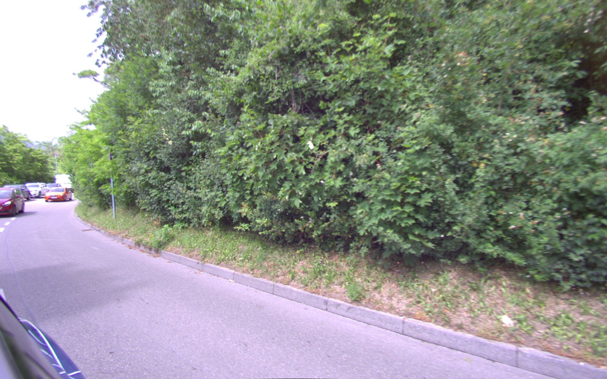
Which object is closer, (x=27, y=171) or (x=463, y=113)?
(x=463, y=113)

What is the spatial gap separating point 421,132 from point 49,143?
301 ft

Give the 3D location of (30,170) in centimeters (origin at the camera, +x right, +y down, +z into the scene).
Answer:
(-3932, -252, 4620)

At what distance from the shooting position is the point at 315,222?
183 inches

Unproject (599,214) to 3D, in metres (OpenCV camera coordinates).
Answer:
(2.69, 0.23, 2.82)

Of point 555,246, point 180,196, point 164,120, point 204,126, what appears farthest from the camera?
point 164,120

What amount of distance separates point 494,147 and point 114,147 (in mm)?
10695

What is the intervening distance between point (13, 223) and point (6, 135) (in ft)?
138

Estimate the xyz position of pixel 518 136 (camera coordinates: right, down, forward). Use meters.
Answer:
(2.31, -0.53, 3.32)

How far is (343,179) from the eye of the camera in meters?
4.06

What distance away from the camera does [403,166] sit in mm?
3627

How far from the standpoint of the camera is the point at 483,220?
3091 millimetres

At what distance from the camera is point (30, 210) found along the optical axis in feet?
78.0

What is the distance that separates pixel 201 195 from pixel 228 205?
47.1 inches

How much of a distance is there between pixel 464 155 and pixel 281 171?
8.31 ft

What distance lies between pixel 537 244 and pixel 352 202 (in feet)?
6.92

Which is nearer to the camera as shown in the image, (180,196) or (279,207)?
(279,207)

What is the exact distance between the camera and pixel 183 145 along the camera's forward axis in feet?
25.5

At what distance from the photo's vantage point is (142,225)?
963cm

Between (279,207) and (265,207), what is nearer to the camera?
(279,207)

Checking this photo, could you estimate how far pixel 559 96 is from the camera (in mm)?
3023

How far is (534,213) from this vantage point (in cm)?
313

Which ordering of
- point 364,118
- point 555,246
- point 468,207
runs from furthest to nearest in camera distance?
1. point 364,118
2. point 468,207
3. point 555,246
